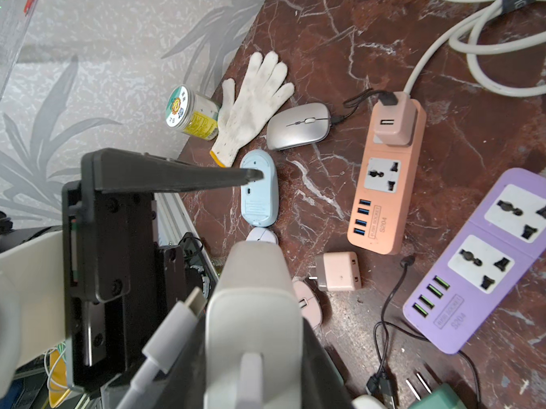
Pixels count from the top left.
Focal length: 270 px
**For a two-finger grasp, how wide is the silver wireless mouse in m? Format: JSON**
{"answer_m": 0.057}

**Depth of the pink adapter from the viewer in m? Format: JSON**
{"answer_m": 0.258}

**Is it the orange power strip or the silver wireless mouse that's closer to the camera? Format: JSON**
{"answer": "orange power strip"}

